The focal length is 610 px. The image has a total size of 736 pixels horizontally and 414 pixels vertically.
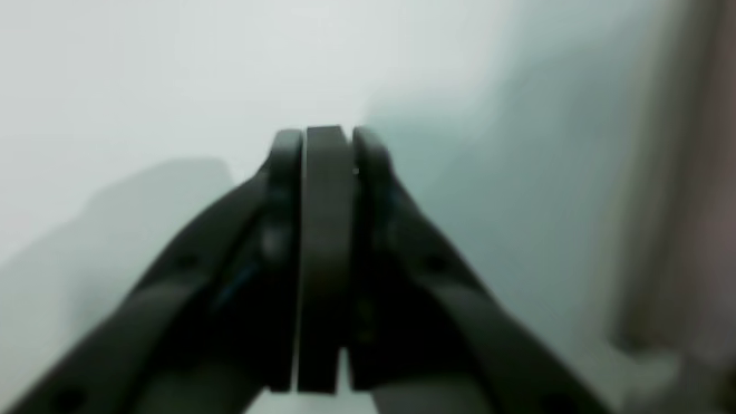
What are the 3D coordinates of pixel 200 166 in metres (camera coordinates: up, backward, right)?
(0.009, -0.140, -0.040)

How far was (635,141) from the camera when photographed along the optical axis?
0.620 feet

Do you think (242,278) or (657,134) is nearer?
(242,278)

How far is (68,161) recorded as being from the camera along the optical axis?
130 millimetres

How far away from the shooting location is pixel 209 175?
0.463 feet

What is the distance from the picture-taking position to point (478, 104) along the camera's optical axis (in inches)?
6.55

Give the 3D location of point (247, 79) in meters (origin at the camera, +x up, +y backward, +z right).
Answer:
(0.030, -0.141, -0.029)

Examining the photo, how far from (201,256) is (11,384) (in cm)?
8.1

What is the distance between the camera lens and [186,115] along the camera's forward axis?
0.450ft

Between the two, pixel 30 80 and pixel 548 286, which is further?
pixel 548 286

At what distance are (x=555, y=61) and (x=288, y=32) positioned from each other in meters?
0.078

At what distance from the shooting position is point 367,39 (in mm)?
151

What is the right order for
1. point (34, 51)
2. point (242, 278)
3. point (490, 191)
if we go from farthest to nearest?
point (490, 191) > point (34, 51) > point (242, 278)

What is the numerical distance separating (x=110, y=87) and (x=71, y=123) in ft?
0.038

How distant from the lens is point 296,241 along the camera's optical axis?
0.094 meters

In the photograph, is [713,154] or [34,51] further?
[713,154]

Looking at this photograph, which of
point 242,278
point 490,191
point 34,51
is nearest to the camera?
point 242,278

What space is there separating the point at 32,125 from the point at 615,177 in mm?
160

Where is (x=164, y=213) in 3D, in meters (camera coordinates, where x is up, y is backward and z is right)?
(-0.002, -0.139, -0.048)

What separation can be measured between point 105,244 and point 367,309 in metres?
0.073

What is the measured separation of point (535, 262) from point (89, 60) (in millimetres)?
131

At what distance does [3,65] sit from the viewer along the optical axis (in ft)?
0.398

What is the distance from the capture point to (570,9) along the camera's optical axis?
17.3cm
